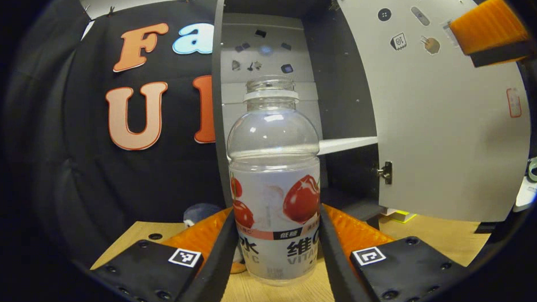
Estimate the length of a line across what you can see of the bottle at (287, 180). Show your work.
Physical span ≈ 5.7 cm
Opposite edges: (230, 182), (319, 179)
Apparent span = √((319 − 230)² + (182 − 179)²) = 89 px
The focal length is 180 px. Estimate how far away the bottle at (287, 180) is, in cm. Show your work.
Distance from the camera = focal length × physical span ÷ apparent span = 180 × 5.7 ÷ 89 = 11.5 cm
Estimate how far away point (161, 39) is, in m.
0.586
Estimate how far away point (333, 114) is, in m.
0.464
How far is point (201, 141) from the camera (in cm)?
58.4
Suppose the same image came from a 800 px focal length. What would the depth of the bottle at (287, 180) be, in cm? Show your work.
Distance from the camera = focal length × physical span ÷ apparent span = 800 × 5.7 ÷ 89 = 51.2 cm
